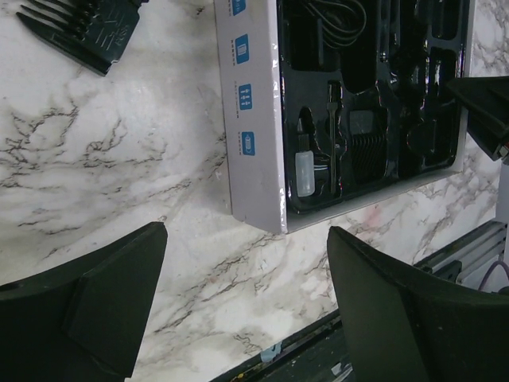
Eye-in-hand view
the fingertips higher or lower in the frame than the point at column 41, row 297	Higher
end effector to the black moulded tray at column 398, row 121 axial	0.149 meters
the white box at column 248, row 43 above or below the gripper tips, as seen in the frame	Above
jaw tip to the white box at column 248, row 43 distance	0.119 meters
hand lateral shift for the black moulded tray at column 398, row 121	Right 0.135 meters
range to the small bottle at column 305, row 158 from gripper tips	0.085 meters
